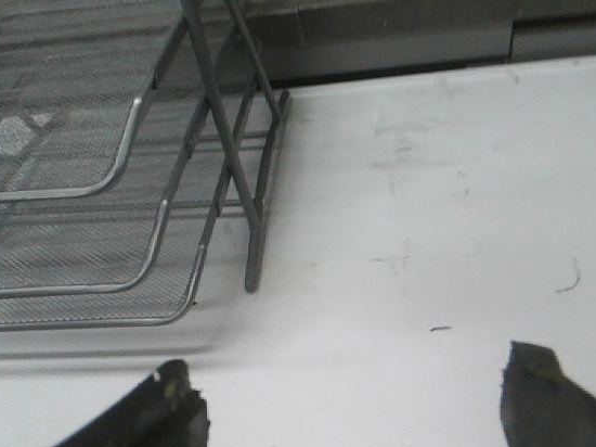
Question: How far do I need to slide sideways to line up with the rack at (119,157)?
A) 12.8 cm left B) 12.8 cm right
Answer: A)

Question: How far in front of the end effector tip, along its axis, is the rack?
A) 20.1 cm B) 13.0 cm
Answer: A)

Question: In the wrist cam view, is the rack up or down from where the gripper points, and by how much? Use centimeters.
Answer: 1.2 cm up.

